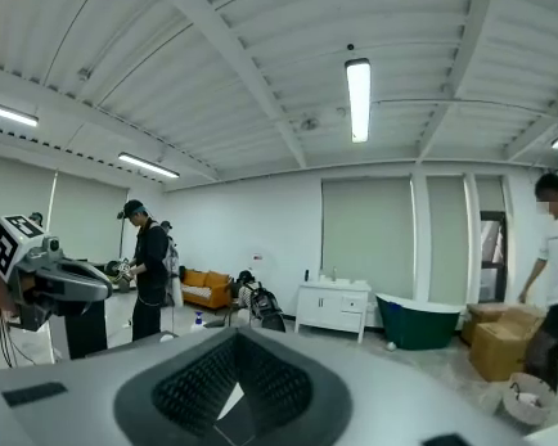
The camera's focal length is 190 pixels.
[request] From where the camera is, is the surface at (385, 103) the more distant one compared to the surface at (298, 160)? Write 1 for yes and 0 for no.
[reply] 0
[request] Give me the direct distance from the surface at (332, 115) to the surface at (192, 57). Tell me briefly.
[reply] The Euclidean distance from the surface at (332, 115) to the surface at (192, 57) measures 5.4 ft.
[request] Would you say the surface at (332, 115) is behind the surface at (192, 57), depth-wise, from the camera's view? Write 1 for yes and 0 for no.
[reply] 1
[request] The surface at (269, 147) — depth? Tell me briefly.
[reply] The surface at (269, 147) is at a depth of 9.9 ft.
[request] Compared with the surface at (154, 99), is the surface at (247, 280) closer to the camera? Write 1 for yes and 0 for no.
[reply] 0
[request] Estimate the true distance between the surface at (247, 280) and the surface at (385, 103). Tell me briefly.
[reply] The distance of the surface at (247, 280) from the surface at (385, 103) is about 9.0 ft.
